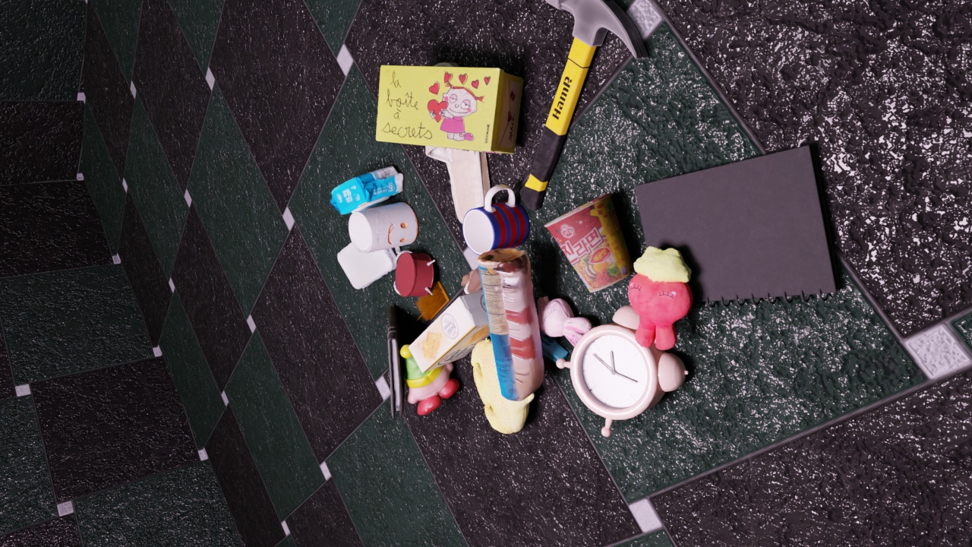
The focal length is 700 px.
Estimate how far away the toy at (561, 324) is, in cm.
105.7
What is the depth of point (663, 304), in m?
0.863
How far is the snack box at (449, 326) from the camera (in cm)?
120.2
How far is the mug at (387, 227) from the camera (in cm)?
131.5
